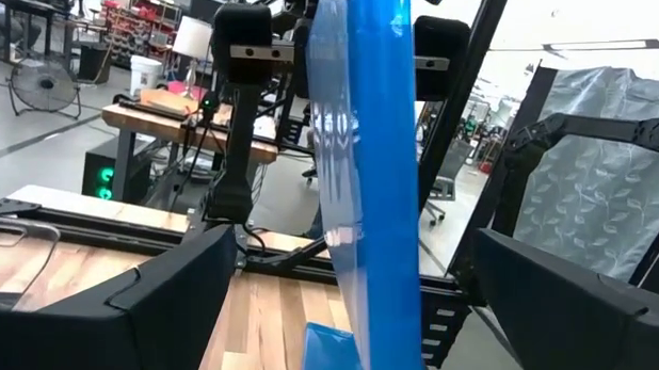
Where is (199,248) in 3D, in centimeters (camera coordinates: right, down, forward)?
(-3.2, 1.6, 8.6)

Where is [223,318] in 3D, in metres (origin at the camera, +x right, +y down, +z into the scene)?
(-0.173, 0.217, 0.558)

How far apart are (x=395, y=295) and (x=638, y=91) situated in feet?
8.518

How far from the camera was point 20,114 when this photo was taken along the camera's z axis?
136.51 inches

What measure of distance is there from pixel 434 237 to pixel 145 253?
3.499m

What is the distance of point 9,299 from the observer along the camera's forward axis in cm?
46.0

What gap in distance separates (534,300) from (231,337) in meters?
0.530

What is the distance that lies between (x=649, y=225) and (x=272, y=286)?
82.58 inches

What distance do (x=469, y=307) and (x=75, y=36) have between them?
589.3 cm

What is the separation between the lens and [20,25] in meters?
4.474

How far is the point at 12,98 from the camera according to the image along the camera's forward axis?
3733 mm

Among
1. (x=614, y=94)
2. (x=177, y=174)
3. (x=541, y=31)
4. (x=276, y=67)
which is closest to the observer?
(x=276, y=67)

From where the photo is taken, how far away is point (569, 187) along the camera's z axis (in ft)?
7.186

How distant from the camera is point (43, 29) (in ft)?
14.859

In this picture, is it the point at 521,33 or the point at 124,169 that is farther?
the point at 521,33

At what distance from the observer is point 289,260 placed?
28.31 inches

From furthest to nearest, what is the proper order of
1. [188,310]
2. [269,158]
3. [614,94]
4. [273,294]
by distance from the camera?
[614,94] → [269,158] → [273,294] → [188,310]

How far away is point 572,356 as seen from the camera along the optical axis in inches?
2.76

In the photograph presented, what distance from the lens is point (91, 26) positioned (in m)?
4.651

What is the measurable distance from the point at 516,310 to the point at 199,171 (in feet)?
9.058

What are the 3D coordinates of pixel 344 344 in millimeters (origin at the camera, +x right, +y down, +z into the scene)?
(25, 266, 571)

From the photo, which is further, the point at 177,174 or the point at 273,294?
the point at 177,174

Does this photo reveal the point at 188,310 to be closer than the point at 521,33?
Yes
